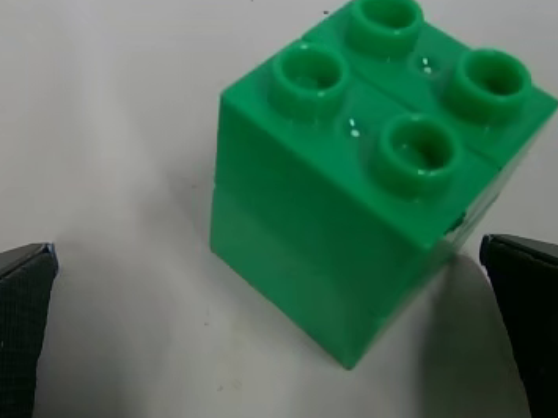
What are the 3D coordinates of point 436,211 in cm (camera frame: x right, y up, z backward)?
(1.8, 0.0, -7.2)

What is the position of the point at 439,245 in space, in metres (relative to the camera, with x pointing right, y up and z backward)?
(0.019, -0.004, -0.076)

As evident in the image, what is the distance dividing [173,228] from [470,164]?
0.051 m

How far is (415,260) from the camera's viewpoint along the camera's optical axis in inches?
2.81

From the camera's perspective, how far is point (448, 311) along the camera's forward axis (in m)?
0.105

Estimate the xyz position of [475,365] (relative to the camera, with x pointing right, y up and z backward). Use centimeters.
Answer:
(3.1, -2.5, -10.0)

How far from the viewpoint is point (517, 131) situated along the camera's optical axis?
0.080 metres

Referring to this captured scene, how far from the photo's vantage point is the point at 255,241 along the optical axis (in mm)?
90

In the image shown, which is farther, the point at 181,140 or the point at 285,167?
the point at 181,140

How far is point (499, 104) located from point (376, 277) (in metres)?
0.026

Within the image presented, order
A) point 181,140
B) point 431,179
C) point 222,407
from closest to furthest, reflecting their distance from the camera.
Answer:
point 431,179 < point 222,407 < point 181,140

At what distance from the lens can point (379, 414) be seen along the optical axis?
0.306 feet

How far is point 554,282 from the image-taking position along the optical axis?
3.34 inches

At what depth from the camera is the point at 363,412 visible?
0.093 meters

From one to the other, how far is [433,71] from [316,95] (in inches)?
0.80

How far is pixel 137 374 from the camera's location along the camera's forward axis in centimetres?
9.1

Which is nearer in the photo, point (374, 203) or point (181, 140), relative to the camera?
point (374, 203)

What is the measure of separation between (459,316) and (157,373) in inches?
1.97

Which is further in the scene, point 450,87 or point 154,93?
point 154,93

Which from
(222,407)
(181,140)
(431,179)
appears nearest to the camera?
(431,179)

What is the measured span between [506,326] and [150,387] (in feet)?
0.176

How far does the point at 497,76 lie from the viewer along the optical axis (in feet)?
0.279
